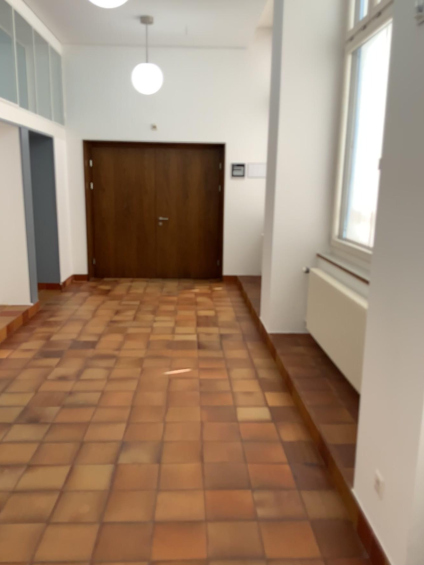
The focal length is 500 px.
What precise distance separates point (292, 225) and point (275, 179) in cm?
47

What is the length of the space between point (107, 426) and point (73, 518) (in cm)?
91

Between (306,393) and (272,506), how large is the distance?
1232mm

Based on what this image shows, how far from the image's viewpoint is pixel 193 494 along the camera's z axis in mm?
2585

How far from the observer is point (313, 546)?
2.22 meters

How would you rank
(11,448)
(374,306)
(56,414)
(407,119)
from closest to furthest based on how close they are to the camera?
(407,119) < (374,306) < (11,448) < (56,414)

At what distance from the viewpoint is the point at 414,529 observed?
1.89 meters

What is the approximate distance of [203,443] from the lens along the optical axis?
310cm

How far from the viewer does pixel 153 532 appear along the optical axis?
2.30m

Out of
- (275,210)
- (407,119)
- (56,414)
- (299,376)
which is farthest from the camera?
(275,210)

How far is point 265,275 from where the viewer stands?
497 centimetres

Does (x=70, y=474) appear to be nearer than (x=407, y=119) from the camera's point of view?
No

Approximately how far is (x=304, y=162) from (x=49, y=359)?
118 inches

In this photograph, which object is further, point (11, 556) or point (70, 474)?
point (70, 474)

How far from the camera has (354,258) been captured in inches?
170

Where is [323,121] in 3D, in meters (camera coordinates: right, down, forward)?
(1.05, -1.52, 4.76)

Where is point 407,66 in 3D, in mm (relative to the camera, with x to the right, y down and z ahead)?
(716, -791, 1848)

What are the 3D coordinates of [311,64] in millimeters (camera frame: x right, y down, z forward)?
(917, -2014, 4646)

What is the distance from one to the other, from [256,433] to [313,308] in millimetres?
1664

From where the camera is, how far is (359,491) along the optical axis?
7.65ft

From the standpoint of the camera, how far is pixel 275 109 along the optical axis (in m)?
4.69

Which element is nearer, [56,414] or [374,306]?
[374,306]

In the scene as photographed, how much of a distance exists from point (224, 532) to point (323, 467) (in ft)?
2.67
